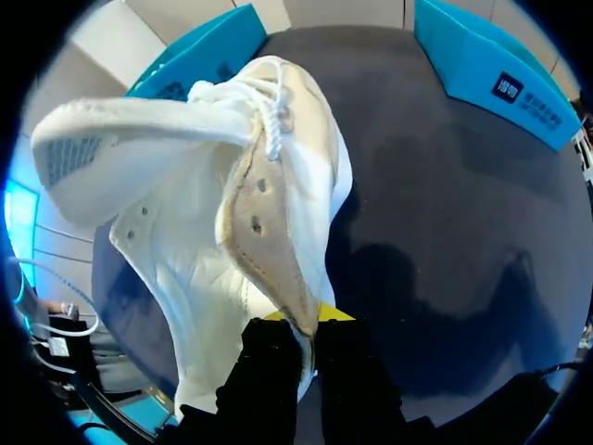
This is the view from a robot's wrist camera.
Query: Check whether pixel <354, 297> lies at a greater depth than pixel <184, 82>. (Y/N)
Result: N.
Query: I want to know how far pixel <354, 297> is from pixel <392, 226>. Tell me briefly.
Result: approx 83 millimeters
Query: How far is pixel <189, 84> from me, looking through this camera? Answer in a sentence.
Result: That's 253 millimeters.
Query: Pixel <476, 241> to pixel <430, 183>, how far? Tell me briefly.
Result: Just about 91 millimeters.
